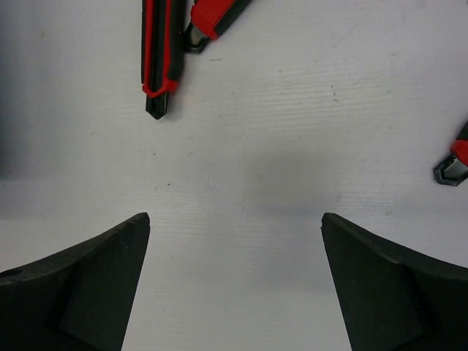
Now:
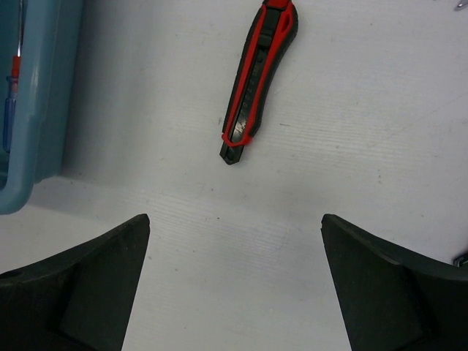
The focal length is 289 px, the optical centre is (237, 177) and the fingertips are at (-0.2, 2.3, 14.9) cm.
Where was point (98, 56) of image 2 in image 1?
out of view
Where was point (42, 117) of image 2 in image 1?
out of view
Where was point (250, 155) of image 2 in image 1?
[183, 102]
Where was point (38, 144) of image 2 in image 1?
out of view
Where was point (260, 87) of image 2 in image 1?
[168, 19]
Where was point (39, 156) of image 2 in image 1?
out of view
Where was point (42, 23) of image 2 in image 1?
out of view
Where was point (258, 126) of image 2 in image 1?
[181, 66]
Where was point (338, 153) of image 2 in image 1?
[282, 79]
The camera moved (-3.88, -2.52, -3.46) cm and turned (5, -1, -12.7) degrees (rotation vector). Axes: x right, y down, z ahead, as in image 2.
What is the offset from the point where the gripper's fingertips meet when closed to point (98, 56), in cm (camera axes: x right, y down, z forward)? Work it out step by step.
In image 1: out of view, so can't triangulate
Depth ≈ 30.9 cm
Right of the camera ≈ -15.1 cm
Down from the camera ≈ -13.1 cm
Offset = (right, down, depth) - fingertips = (-15.1, -13.1, 30.9) - (-0.2, 2.3, 14.9) = (-14.9, -15.4, 16.0) cm
Between the fingers? no
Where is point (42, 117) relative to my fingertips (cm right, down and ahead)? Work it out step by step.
In image 1: out of view, so can't triangulate
Depth ≈ 22.3 cm
Right of the camera ≈ -15.3 cm
Down from the camera ≈ -4.7 cm
Offset = (right, down, depth) - fingertips = (-15.3, -4.7, 22.3) - (-0.2, 2.3, 14.9) = (-15.1, -7.0, 7.4) cm
Between the fingers? no
